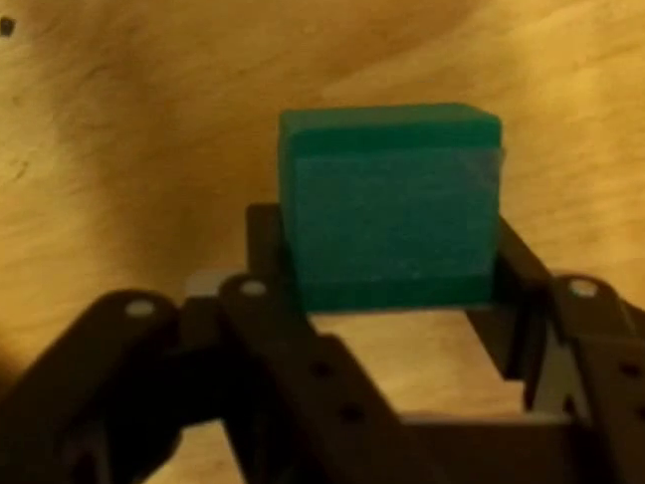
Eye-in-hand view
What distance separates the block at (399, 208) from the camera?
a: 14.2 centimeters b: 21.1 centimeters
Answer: a
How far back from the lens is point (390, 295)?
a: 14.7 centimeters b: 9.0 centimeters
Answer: a
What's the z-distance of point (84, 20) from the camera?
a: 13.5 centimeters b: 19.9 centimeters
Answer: b
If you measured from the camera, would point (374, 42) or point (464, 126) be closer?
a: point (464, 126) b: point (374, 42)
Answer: a
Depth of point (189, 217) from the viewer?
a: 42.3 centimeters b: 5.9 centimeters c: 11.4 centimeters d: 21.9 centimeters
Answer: d
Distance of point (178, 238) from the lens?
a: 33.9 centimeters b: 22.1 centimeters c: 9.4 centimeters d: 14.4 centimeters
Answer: b
